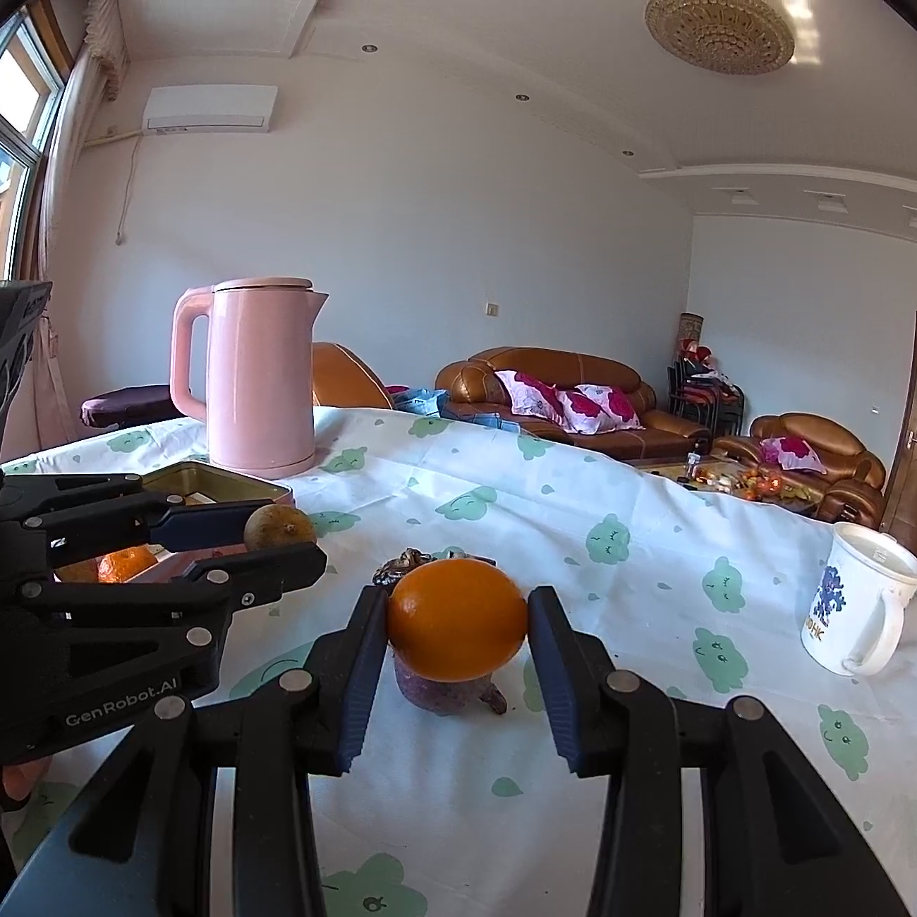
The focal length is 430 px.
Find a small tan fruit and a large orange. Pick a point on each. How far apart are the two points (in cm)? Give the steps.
Small tan fruit: at (275, 523), depth ≈ 15.3 cm
Large orange: at (456, 612), depth ≈ 10.8 cm
Offset across the image ≈ 7.0 cm
Depth offset = 15.3 − 10.8 = 4.5 cm
Distance = √(offset across the image² + depth offset²) = √(7.0² + 4.5²) = 8.3 cm
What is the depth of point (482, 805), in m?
0.147
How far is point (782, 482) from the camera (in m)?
1.692
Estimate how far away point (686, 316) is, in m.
3.952
